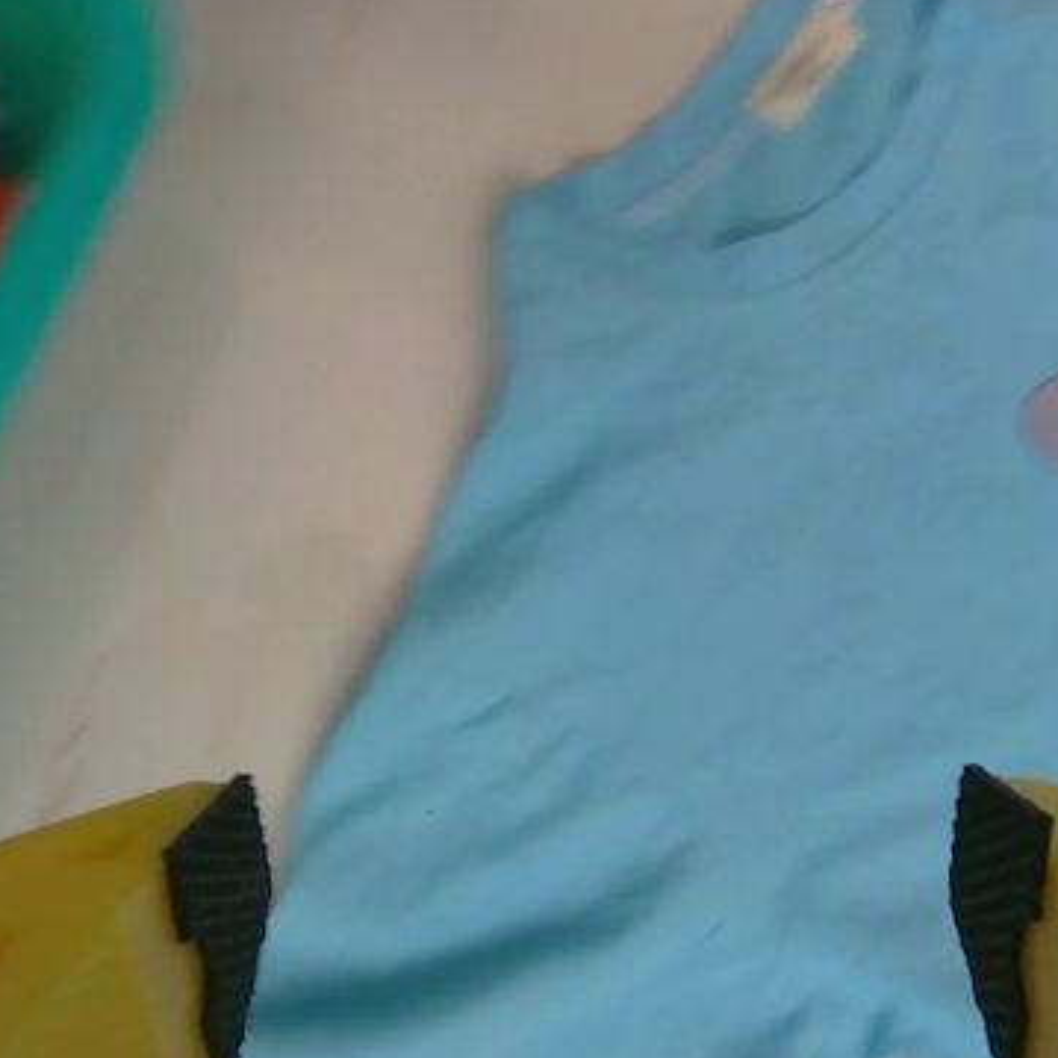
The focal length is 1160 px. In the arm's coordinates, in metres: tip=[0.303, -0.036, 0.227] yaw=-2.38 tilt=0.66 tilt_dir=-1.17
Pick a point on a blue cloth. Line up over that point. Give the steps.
Blue cloth: at (1030, 417)
Going straight down, the gripper lands at: (389, 680)
Gap right in the image ≈ 0.189 m
Gap up in the image ≈ 0.072 m
Image right, in the arm's axes = (cos(yaw), sin(yaw)) = (cos(-2.38), sin(-2.38)) = (-0.724, -0.690)
Image up, in the arm's axes = (-sin(yaw), cos(yaw)) = (0.690, -0.724)
Move = gap right * image right + gap up * image up = 0.189 * (-0.724, -0.690) + 0.072 * (0.690, -0.724) = (-0.087, -0.183) m
Target = tip + move = (0.303, -0.036) + (-0.087, -0.183) = (0.216, -0.219) m
Distance to move = sqrt((-0.087)^2 + (-0.183)^2) = 0.203 m
Lined up to begin with (within 0.02 m)? 0.203 >= 0.02, so no
